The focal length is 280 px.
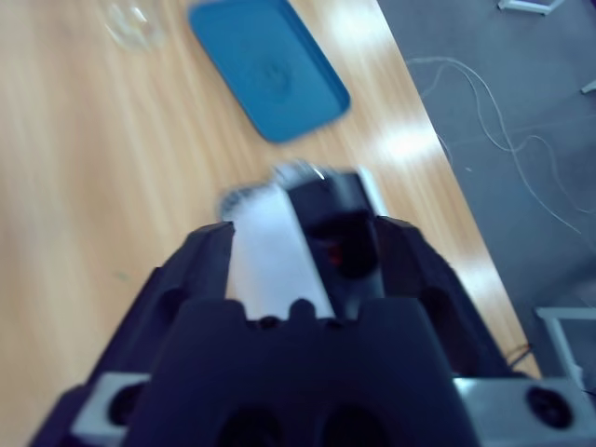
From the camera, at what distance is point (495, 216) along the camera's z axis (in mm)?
1575

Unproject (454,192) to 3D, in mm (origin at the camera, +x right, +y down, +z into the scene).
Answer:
(257, -76, 474)

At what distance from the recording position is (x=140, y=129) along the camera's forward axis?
0.338 metres

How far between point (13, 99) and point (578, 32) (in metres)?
4.200

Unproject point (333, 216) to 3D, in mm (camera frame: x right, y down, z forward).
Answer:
(15, -10, 142)

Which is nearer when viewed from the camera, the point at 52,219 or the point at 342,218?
the point at 342,218

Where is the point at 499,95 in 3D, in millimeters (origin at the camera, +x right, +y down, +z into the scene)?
(1318, -955, 1851)

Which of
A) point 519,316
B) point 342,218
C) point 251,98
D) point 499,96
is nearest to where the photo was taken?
point 342,218

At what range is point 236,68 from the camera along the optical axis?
1.293ft

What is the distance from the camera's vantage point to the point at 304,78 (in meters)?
0.427

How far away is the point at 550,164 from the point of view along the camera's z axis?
185.3cm

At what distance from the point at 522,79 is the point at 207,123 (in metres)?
2.581

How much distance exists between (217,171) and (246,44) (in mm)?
209

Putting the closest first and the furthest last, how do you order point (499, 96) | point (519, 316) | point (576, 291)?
point (519, 316) → point (576, 291) → point (499, 96)

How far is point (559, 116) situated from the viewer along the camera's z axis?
203.5cm

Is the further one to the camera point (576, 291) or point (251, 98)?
point (576, 291)

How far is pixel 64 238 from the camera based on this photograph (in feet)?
0.954

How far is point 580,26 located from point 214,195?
13.814 ft

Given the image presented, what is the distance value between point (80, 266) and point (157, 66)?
0.269 m

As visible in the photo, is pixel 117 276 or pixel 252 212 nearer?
pixel 252 212

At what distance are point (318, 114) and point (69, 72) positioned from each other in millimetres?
322

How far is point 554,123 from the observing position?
1.992 m

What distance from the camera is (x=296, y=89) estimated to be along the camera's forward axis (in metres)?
0.418
